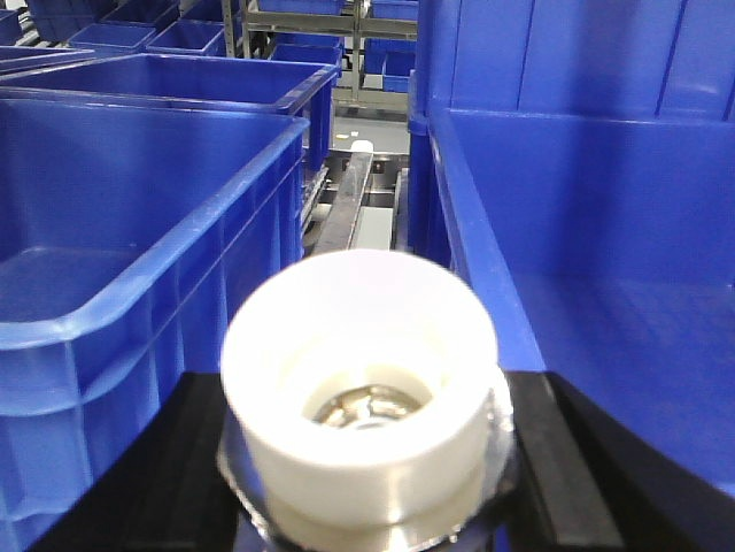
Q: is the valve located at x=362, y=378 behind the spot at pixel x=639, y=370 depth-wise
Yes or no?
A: no
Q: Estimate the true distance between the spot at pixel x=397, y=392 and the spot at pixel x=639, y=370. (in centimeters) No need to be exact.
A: 43 centimeters
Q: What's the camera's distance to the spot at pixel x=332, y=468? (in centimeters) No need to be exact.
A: 8 centimeters
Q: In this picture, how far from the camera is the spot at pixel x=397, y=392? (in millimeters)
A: 100 millimeters
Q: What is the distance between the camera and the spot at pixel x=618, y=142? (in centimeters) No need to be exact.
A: 53 centimeters
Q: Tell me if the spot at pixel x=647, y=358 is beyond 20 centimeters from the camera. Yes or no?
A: yes
